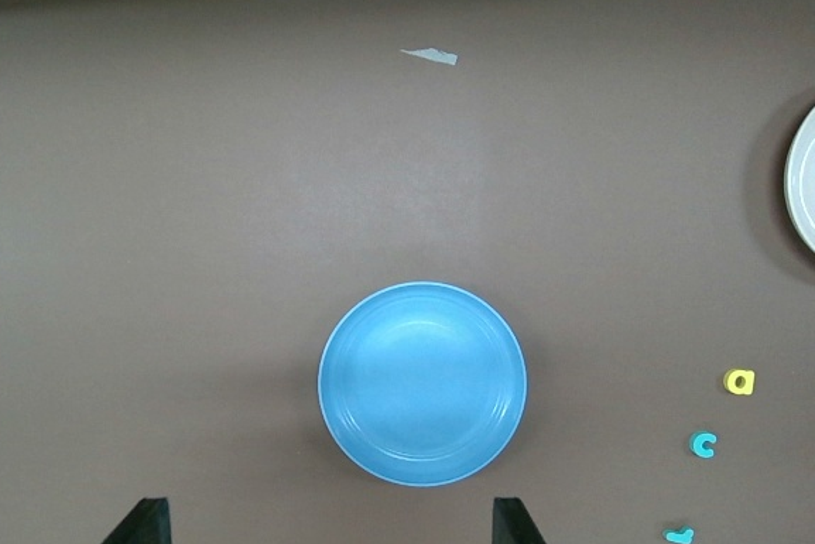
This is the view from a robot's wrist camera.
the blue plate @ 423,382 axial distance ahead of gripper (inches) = 14.7
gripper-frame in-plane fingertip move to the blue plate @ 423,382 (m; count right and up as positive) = (0.064, -0.049)
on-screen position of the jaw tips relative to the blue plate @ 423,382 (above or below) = below
